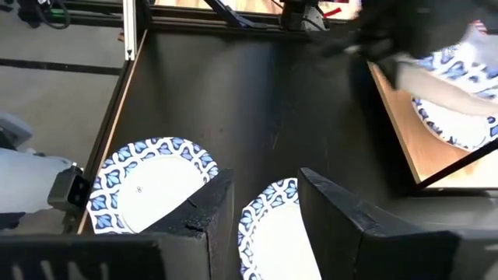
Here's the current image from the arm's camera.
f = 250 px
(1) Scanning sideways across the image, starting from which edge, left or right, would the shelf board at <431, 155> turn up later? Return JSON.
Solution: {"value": "left"}
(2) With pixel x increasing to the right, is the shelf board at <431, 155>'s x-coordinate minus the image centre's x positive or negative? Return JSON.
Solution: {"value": "positive"}
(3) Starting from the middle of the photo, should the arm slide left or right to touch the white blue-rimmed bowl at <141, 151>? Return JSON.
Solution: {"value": "left"}
